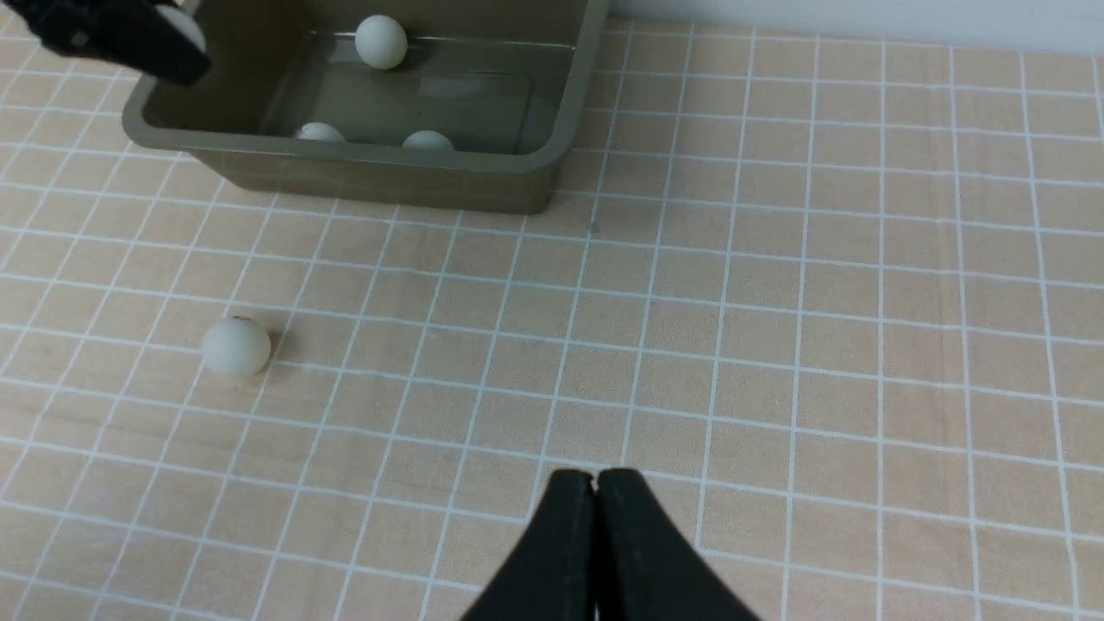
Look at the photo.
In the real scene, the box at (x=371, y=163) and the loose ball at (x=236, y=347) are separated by 0.144 m, point to point.
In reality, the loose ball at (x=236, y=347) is 0.042 m wide.
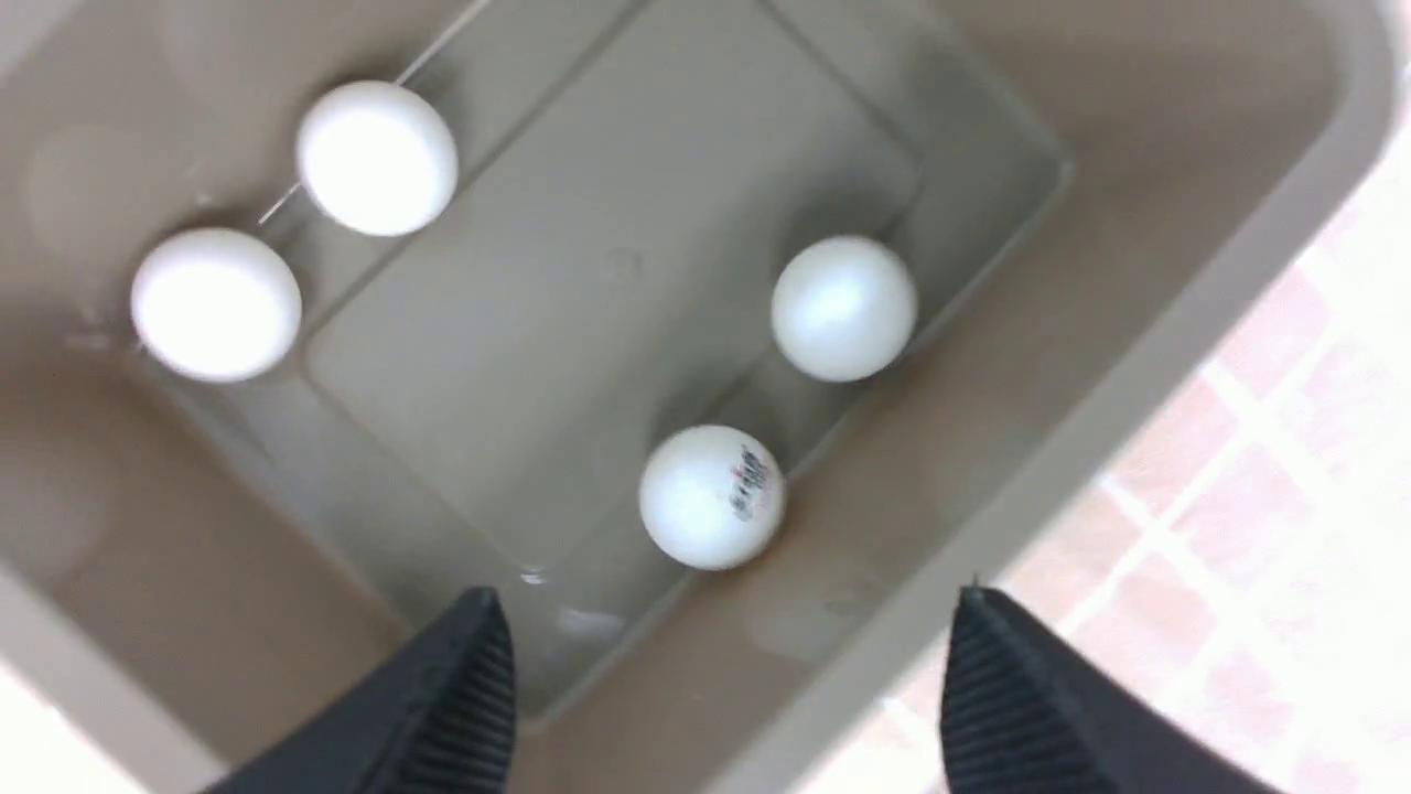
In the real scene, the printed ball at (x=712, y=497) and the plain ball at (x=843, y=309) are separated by 0.061 m, point to point.
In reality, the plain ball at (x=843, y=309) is 0.040 m wide.
